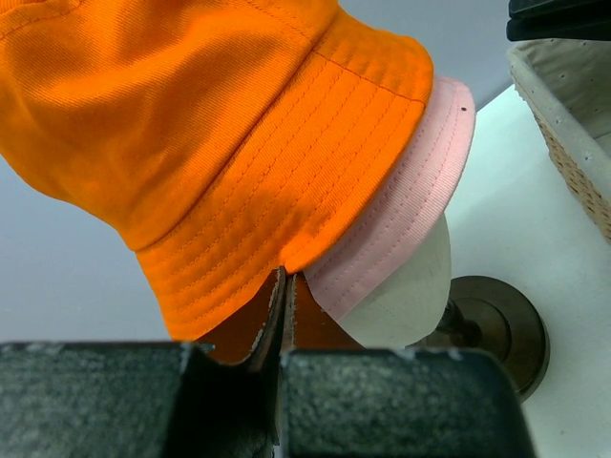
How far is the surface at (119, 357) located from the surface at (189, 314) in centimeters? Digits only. 12.8
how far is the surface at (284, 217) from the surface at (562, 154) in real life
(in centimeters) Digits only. 37.6
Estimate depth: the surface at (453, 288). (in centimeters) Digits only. 45.9
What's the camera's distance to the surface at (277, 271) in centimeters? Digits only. 13.3
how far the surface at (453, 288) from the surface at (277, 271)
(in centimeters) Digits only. 38.3
